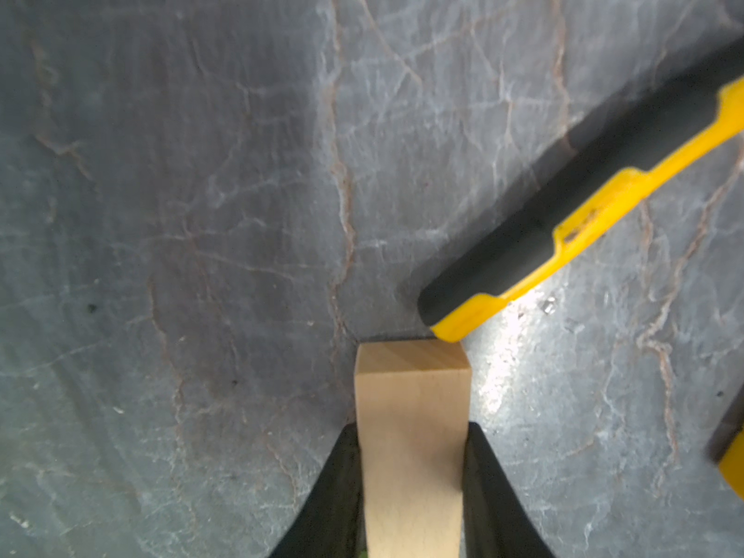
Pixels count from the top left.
How far left or right, up or down, and forward or back must the fingertips move to reach the tan block located at (x=411, y=387)?
left by 0.2 cm / up by 2.8 cm / back by 0.4 cm
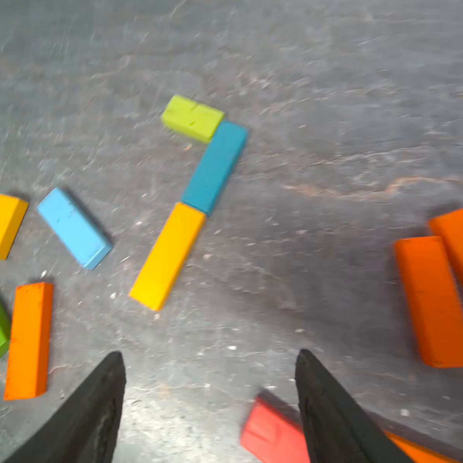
How far left or right, up or down, and forward or back must the fingertips move to reach the red block located at (x=272, y=435)?
right by 4.4 cm / down by 12.4 cm / forward by 4.2 cm
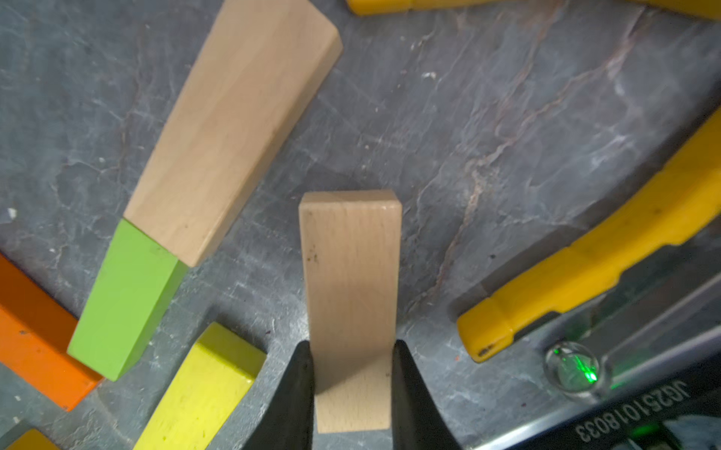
How far left or right, up or down, and forward or back must the fingertips move to reach the light green block located at (x=124, y=300)?
left by 9.5 cm / up by 1.3 cm / forward by 1.5 cm
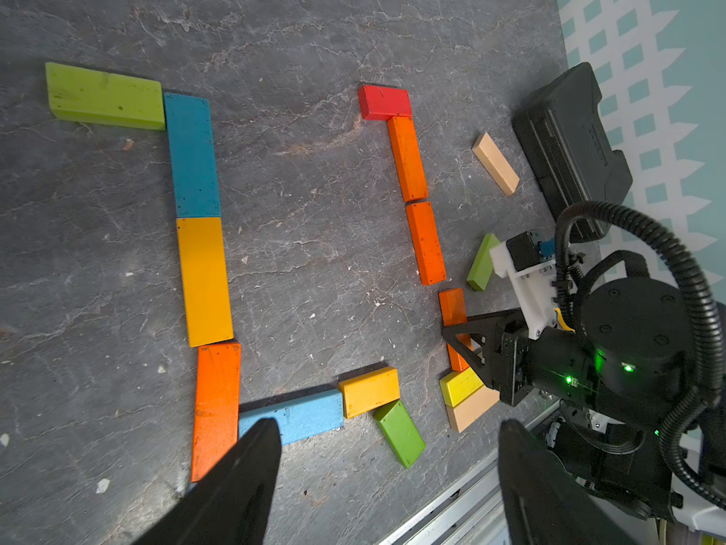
How far left or right, up or down, and forward or back must the fingertips move to reach the red block located at (x=384, y=101)?
left by 0.2 cm / up by 8.7 cm / forward by 31.5 cm
